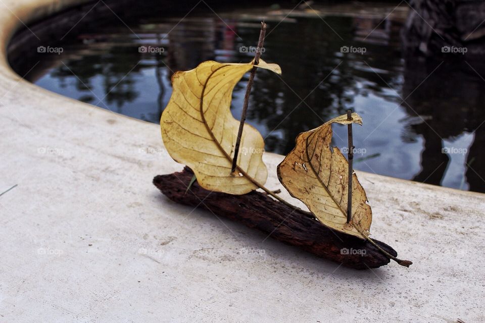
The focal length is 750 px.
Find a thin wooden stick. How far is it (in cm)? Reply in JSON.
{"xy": [247, 95], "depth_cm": 55.3}
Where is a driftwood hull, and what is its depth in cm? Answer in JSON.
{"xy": [276, 222], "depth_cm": 57.9}
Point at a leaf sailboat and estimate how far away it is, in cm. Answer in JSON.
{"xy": [216, 144], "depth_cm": 59.4}
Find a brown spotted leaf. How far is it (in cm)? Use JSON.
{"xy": [325, 179], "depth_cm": 56.0}
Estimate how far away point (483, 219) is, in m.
0.62
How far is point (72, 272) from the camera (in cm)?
55.2
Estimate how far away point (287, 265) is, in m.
0.56
